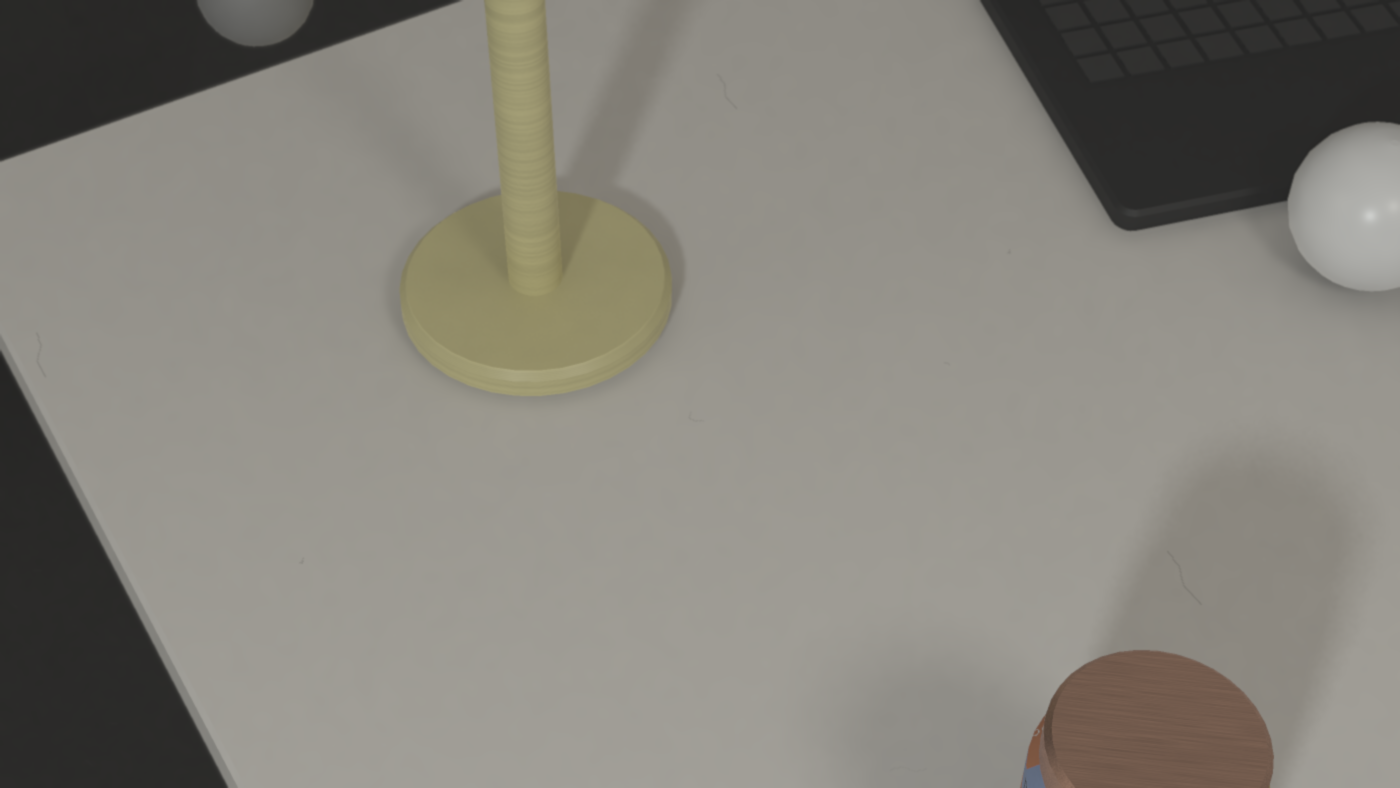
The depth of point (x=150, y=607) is 76 centimetres.
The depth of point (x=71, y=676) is 160 centimetres.
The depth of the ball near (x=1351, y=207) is 82 centimetres.
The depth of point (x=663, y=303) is 84 centimetres.
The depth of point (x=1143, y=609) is 76 centimetres.
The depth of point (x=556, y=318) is 84 centimetres.
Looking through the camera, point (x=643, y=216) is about 90 centimetres away.
